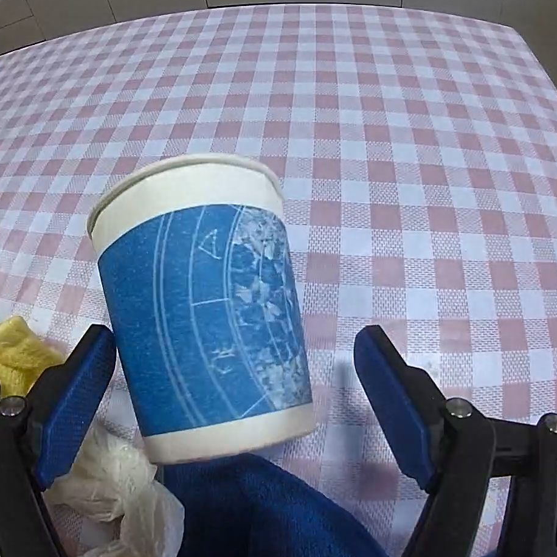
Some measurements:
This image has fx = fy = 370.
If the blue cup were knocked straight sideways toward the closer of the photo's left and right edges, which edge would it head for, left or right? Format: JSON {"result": "left"}
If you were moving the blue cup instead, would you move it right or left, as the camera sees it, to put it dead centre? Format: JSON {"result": "right"}
